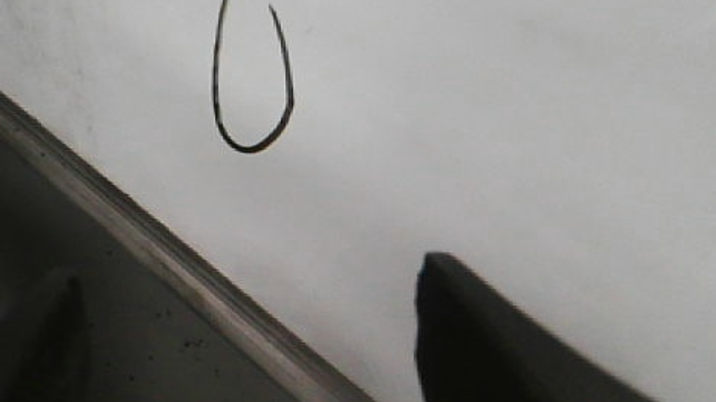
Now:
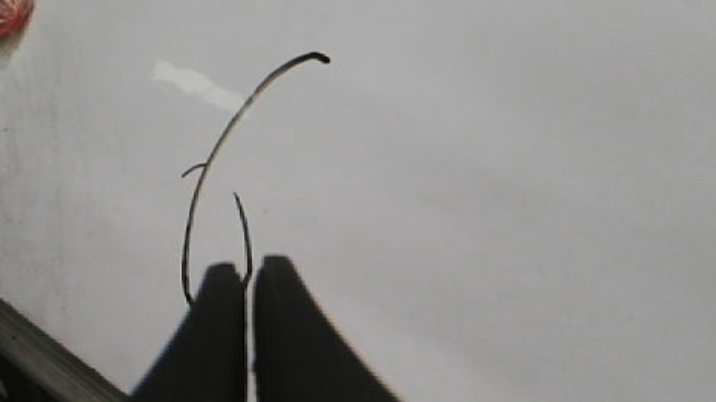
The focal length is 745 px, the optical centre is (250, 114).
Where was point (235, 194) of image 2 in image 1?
[271, 8]
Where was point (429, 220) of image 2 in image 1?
[527, 54]
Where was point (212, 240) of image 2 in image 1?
[246, 64]
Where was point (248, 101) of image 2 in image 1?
out of view
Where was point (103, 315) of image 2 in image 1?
[130, 139]
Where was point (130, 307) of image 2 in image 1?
[158, 133]
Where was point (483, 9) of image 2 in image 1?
out of view
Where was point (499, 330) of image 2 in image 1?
[612, 202]
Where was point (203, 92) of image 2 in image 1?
out of view
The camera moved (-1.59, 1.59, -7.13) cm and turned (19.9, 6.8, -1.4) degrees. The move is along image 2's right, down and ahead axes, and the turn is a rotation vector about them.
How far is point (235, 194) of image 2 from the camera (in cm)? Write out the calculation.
In image 1: (271, 8)
Lens distortion: small
Corrected for the turn = (271, 8) rotated by (-19.9, -6.8, 1.4) degrees = (181, 269)
Parallax in y = 269 - 194 = 75 px
Pixels from centre = 269 - 114 = 155 px
Depth = (focal length × move down - pixels from centre × move ahead) / parallax = (745 × 1.59 - 155 × (-7.13)) / 75 = (1184.55 - (-1105.15)) / 75 = 2289.7 / 75 = 30.5 cm
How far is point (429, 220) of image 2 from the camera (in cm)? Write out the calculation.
In image 1: (527, 54)
Lens distortion: small
Corrected for the turn = (527, 54) rotated by (-19.9, -6.8, 1.4) degrees = (435, 321)
Parallax in y = 321 - 220 = 101 px
Pixels from centre = 321 - 114 = 207 px
Depth = (focal length × move down - pixels from centre × move ahead) / parallax = (745 × 1.59 - 207 × (-7.13)) / 101 = (1184.55 - (-1475.91)) / 101 = 2660.46 / 101 = 26.3 cm
